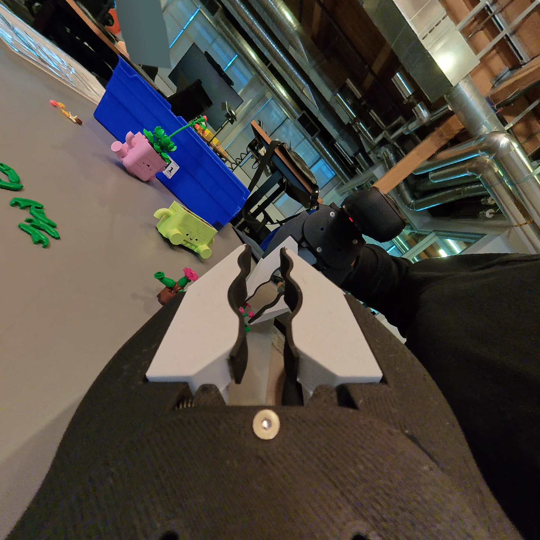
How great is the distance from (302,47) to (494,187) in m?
3.803

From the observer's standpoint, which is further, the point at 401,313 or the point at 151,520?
the point at 401,313

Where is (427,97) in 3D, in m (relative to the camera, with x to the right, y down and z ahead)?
(1.732, -1.900, 2.499)

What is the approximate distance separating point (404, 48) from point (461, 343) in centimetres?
299.1

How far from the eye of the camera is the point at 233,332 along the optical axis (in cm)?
7.6

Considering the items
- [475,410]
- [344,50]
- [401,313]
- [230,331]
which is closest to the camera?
[230,331]

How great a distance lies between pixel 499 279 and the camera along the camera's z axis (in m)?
0.275

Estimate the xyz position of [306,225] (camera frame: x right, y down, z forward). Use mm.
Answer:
(40, -49, 249)

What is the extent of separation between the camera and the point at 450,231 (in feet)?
10.841

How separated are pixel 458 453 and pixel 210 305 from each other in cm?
7.9

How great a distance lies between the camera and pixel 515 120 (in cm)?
217.0

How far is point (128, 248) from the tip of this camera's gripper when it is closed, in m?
0.149

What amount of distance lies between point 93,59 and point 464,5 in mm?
3490

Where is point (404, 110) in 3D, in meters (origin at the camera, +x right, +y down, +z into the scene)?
(1.988, -2.344, 3.340)

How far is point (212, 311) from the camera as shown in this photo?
8.5cm

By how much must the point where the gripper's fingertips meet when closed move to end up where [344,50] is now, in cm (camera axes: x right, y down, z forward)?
(121.4, -358.5, 355.7)

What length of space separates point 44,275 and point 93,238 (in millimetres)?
62

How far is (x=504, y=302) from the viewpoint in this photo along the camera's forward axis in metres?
0.252

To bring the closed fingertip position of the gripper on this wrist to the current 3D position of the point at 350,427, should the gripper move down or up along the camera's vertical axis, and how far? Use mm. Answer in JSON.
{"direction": "down", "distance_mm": 49}

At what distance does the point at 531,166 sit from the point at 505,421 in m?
2.832

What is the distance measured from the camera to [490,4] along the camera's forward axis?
6.799 feet

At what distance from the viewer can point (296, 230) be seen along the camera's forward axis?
25.3 centimetres

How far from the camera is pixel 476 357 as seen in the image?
0.229 m

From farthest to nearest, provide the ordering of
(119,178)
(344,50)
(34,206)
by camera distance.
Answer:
1. (344,50)
2. (119,178)
3. (34,206)

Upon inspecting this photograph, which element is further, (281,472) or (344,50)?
(344,50)

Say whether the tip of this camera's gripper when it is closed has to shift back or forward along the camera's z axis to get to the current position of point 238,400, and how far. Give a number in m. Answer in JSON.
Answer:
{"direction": "forward", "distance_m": 0.038}

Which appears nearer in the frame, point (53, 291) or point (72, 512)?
point (72, 512)
